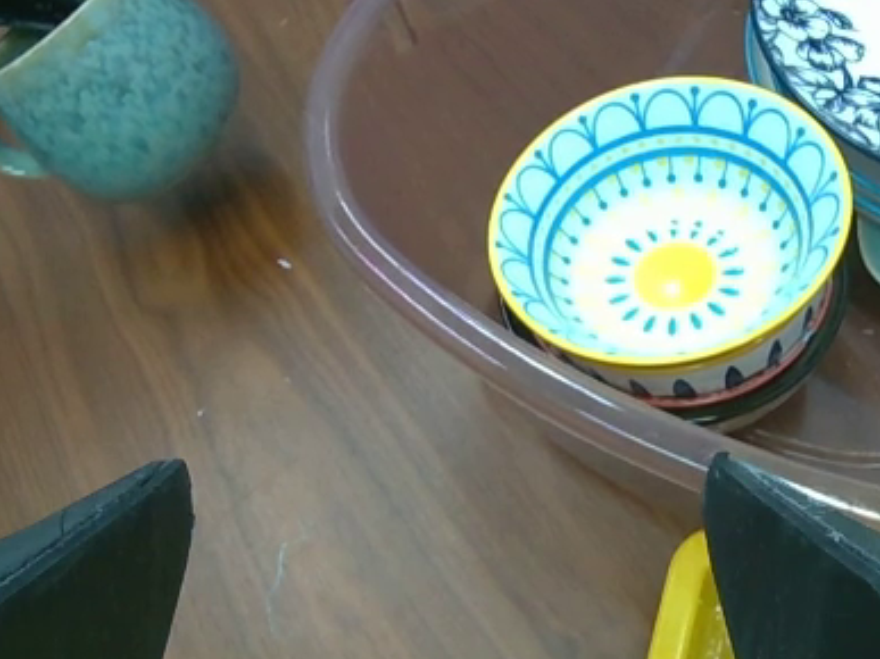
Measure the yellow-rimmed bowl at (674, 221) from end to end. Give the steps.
Real span ≈ 12.1 cm
Edge pixels: (490, 227), (849, 227)
Span in pixels = 849 - 490 = 359 px
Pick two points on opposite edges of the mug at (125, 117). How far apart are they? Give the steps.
Real span ≈ 8.4 cm
Edge pixels: (43, 35), (186, 178)
Span in pixels = √((186 - 43)² + (178 - 35)²) = 202 px
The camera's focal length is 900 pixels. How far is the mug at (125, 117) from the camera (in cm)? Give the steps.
Depth = focal length · real span / span in pixels = 900 · 8.4 / 202 = 37.4 cm
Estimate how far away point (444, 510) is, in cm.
39.1
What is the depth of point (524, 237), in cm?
33.6
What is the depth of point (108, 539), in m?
0.114
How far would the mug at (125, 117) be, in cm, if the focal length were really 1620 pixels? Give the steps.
Depth = focal length · real span / span in pixels = 1620 · 8.4 / 202 = 67.4 cm
